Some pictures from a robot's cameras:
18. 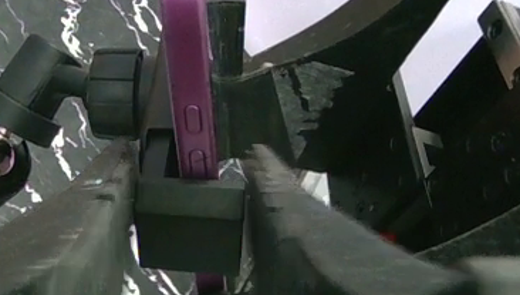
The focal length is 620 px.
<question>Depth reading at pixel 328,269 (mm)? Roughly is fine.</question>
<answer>Its depth is about 77mm.</answer>
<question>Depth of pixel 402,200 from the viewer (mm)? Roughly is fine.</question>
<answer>I'd estimate 192mm.</answer>
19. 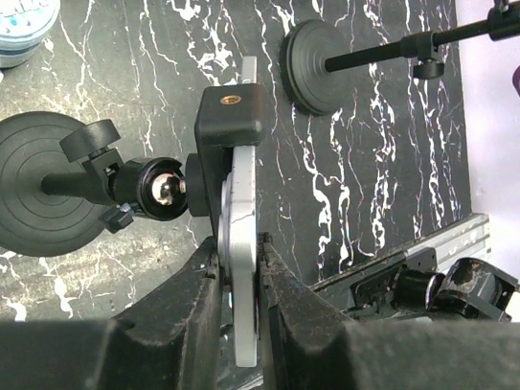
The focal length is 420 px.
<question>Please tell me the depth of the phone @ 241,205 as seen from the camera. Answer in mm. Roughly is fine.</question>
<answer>Estimated at 124mm.</answer>
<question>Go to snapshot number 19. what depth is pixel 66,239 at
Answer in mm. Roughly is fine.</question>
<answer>Looks like 324mm.</answer>
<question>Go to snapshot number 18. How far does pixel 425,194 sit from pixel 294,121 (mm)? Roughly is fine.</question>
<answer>About 53mm, straight-line.</answer>
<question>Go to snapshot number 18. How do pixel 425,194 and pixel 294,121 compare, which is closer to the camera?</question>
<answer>Pixel 425,194 is the nearer one.</answer>
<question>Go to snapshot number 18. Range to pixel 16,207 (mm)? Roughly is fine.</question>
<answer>Somewhere near 431mm.</answer>
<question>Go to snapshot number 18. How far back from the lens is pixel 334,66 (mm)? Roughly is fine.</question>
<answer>Maybe 201mm.</answer>
